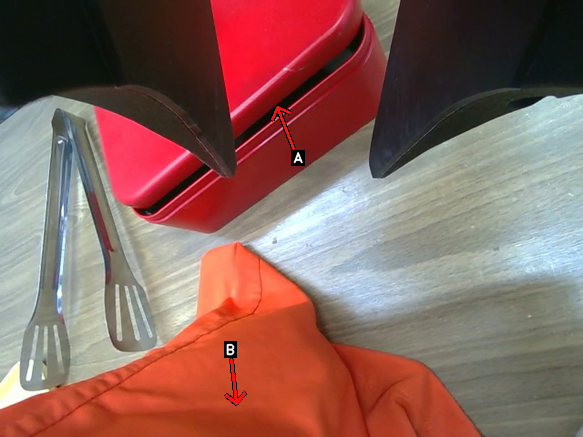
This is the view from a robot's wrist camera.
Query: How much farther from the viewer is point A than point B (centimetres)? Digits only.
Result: 6.5
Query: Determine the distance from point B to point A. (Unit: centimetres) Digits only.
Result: 14.5
